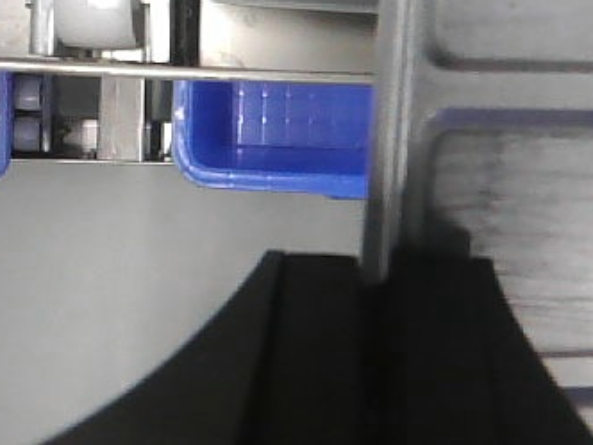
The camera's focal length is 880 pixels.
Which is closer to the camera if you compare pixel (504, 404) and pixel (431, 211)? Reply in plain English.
Pixel (504, 404).
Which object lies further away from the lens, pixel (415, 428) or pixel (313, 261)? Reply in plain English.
Pixel (313, 261) is more distant.
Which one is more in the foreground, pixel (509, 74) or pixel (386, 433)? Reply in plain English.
It looks like pixel (386, 433) is nearer.
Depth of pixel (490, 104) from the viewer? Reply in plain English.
It's roughly 0.128 m from the lens.
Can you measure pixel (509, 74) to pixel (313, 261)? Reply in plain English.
roughly 0.041 m
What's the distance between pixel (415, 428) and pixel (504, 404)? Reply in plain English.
The distance is about 0.010 m.
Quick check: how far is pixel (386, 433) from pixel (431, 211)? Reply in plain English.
0.053 m or so.
